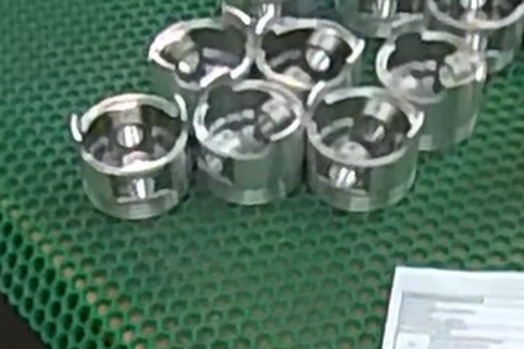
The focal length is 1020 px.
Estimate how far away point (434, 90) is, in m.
0.601
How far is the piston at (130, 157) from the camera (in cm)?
60.1
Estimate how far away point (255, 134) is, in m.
0.584
